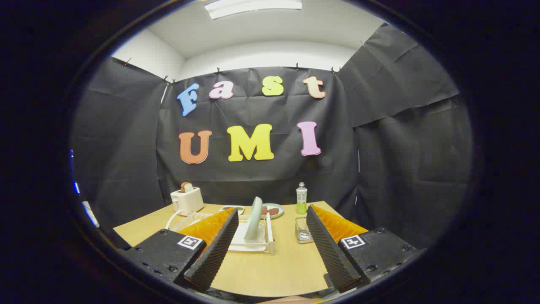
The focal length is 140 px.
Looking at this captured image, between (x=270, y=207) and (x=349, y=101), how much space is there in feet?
3.950

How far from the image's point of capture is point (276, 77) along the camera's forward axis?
3.440 feet

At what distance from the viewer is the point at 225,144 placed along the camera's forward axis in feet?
3.291

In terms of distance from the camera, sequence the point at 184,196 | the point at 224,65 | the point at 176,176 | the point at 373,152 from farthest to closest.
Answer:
the point at 224,65 > the point at 176,176 > the point at 373,152 > the point at 184,196

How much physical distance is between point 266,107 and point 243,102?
20.3 centimetres

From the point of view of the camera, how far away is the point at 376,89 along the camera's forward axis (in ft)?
2.085

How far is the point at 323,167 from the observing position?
101.8cm

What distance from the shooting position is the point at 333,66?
1.089 metres

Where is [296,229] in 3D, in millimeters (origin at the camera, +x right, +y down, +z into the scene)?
(91, 342, 465)

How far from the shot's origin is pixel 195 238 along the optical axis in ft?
0.206

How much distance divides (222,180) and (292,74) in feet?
4.084

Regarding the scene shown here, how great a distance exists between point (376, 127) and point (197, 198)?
1332 millimetres

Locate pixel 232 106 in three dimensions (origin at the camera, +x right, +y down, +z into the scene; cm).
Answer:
(-34.4, -45.9, 101.1)

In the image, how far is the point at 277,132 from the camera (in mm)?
1036

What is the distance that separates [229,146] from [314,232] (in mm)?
989

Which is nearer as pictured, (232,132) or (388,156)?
(388,156)

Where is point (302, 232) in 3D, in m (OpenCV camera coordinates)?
(0.106, 0.321, 0.414)

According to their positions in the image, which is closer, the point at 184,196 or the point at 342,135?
the point at 184,196

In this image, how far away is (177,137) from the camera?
3.098 feet

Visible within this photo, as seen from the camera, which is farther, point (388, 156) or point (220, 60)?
point (220, 60)

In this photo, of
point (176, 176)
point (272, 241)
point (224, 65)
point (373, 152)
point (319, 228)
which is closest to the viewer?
point (319, 228)

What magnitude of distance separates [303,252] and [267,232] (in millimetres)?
208

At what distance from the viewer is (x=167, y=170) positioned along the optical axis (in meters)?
0.892
